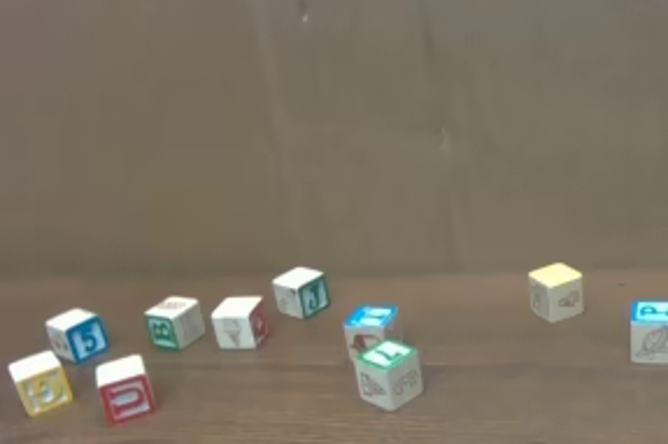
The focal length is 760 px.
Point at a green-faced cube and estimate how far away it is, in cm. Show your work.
Position in the image: (389, 368)
Endpoints: (383, 343), (396, 407)
Apparent size = sqrt((396 - 383)^2 + (407 - 343)^2) = 65 px
Actual size ≈ 4.1 cm
Depth = focal length * actual size / apparent size = 760 * 4.1 / 65 = 47.9 cm
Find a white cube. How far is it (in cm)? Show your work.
Position in the image: (655, 314)
Endpoints: (656, 301), (656, 363)
Apparent size = 363 - 301 = 62 px
Actual size ≈ 4.0 cm
Depth = focal length * actual size / apparent size = 760 * 4.0 / 62 = 49.0 cm
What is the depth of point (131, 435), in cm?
47.8
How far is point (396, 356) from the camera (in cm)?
46.6
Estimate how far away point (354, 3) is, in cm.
58.1
